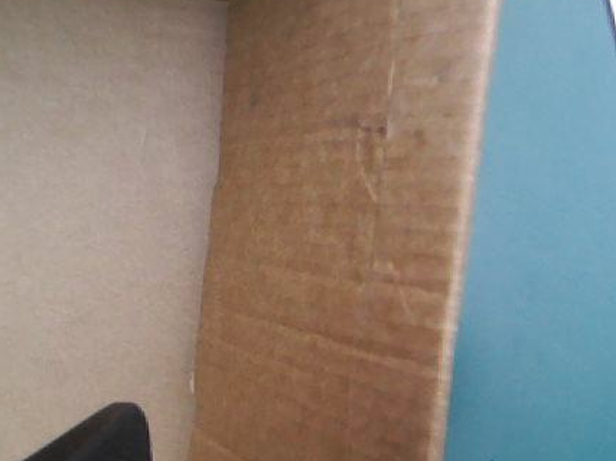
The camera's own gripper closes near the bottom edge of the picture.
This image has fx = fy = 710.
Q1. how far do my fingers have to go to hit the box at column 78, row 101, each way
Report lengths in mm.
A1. 96 millimeters left, then 44 millimeters up, then 121 millimeters forward

